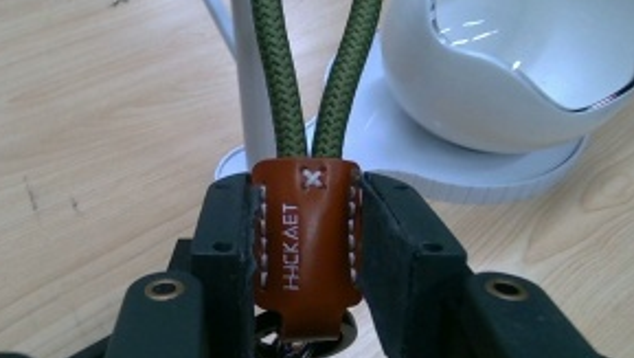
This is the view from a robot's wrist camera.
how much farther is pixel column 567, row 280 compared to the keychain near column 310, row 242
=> Relative to the camera, pixel column 567, row 280 is deeper than the keychain near column 310, row 242 by 160 millimetres.
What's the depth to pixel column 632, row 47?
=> Measured from the camera, pixel column 632, row 47 is 262 millimetres away.
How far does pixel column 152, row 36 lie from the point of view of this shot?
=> From where the picture was taken, pixel column 152, row 36 is about 376 millimetres away.
